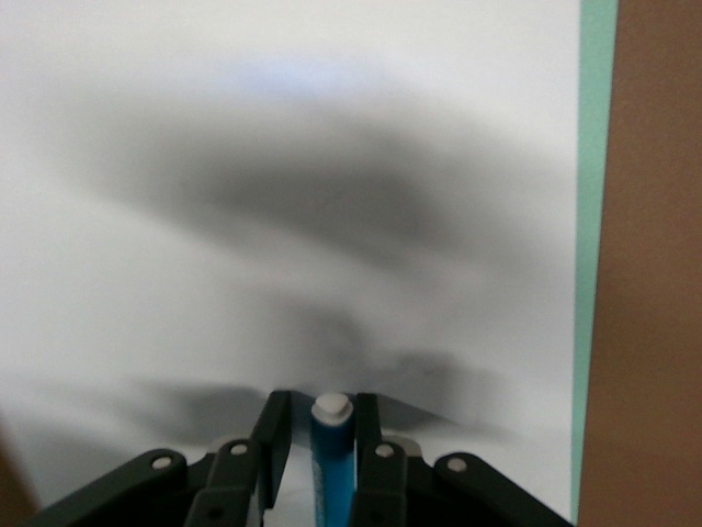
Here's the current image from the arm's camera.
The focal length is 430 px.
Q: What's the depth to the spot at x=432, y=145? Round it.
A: Approximately 0.13 metres.
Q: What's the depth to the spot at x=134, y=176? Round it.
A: Approximately 0.14 metres.
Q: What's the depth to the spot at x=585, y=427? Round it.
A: Approximately 0.16 metres.
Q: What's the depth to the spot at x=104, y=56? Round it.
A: Approximately 0.13 metres.
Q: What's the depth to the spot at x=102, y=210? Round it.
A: Approximately 0.14 metres.
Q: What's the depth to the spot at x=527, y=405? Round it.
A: Approximately 0.16 metres.
